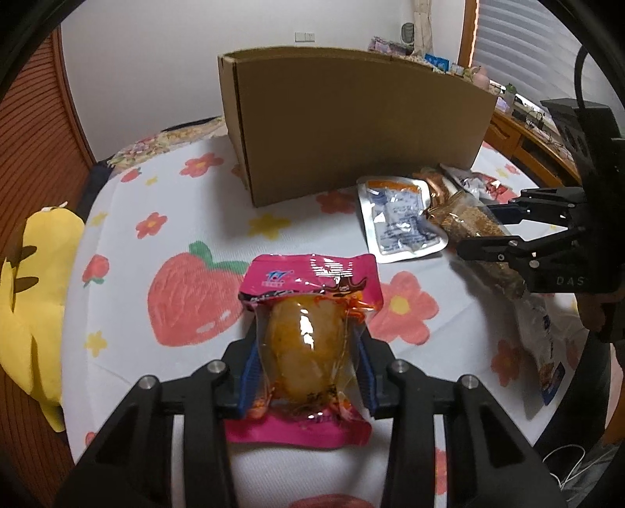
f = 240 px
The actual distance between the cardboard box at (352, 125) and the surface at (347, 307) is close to 5.5 inches.
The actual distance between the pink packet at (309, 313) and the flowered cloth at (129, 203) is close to 9.7 inches.
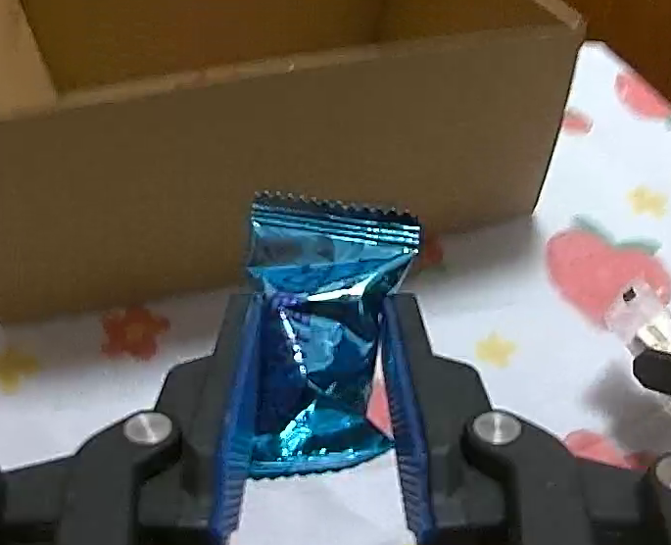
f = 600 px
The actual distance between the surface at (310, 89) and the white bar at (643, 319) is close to 6.9 inches.
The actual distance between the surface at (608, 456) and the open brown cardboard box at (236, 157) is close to 8.3 inches.
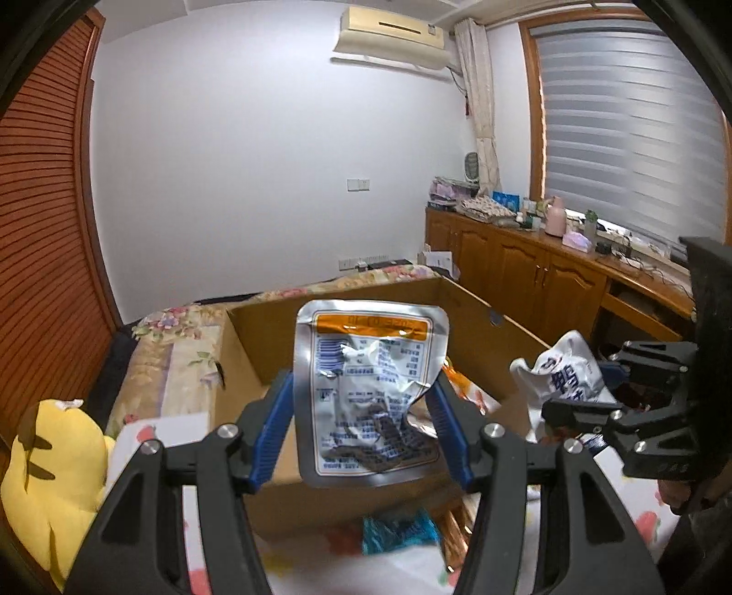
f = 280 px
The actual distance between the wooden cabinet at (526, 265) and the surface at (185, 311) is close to 68.8 inches.
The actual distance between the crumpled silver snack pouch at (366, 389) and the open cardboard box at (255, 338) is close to 10.7 inches.
